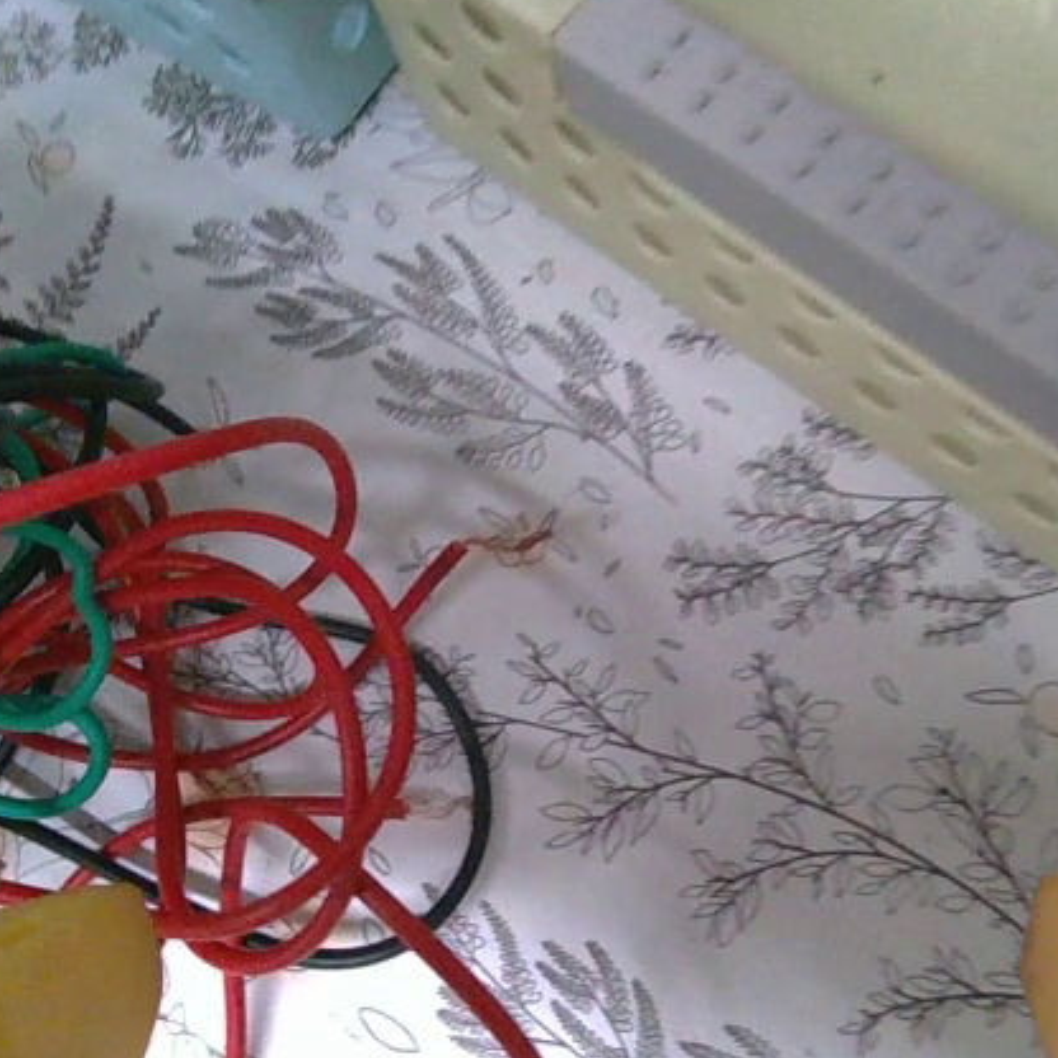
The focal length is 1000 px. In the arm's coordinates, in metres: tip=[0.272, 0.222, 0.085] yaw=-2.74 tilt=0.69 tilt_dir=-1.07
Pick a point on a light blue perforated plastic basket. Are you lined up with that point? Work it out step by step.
Light blue perforated plastic basket: pixel (270, 19)
Going straight down, the gripper lands at: (623, 874)
Error right in the image ≈ -0.053 m
Error up in the image ≈ 0.136 m
Image right, in the arm's axes = (cos(yaw), sin(yaw)) = (cos(-2.74), sin(-2.74)) = (-0.920, -0.391)
Image up, in the arm's axes = (-sin(yaw), cos(yaw)) = (0.391, -0.920)
Move = error right * image right + error up * image up = -0.053 * (-0.920, -0.391) + 0.136 * (0.391, -0.920) = (0.102, -0.104) m
Target = tip + move = (0.272, 0.222) + (0.102, -0.104) = (0.374, 0.118) m
Length of the move = sqrt(0.102^2 + (-0.104)^2) = 0.146 m
Lined up (within 0.02 m)? 0.146 >= 0.02, so no
